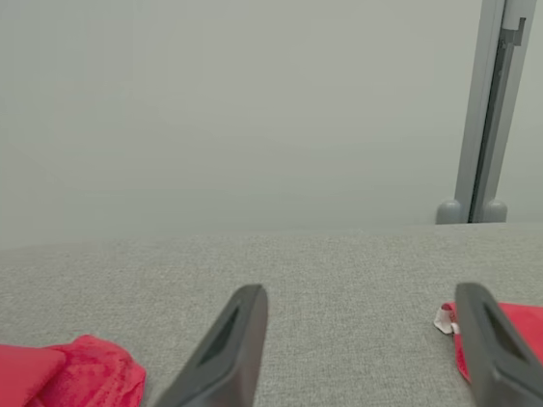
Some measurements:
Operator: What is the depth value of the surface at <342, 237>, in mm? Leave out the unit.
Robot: 399
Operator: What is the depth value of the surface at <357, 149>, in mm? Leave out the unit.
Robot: 702
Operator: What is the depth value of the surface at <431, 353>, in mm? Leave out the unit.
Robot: 247
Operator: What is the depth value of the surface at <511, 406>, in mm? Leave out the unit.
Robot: 66
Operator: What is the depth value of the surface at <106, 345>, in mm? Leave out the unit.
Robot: 256
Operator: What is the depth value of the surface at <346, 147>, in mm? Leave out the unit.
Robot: 700
